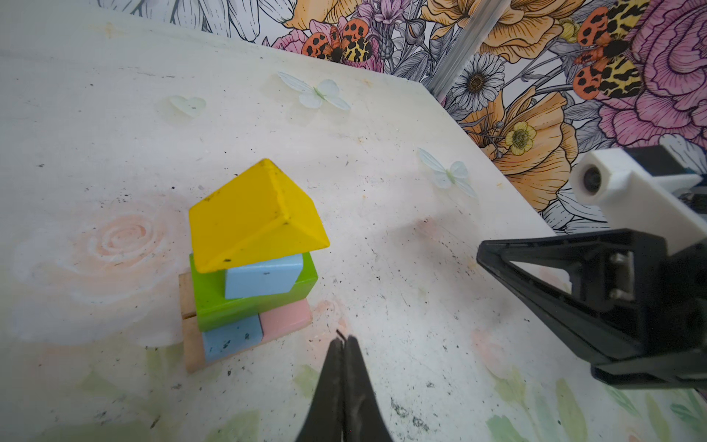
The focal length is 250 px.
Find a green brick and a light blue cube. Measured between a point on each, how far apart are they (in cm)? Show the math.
Green brick: at (219, 310), depth ≈ 11.6 cm
Light blue cube: at (271, 277), depth ≈ 10.7 cm
Offset in the image plane ≈ 3.1 cm
Depth offset = 11.6 - 10.7 = 0.9 cm
Total distance = √(offset in the image plane² + depth offset²) = √(3.1² + 0.9²) = 3.2 cm
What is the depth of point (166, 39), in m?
0.32
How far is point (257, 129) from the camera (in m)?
0.28
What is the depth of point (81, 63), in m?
0.24
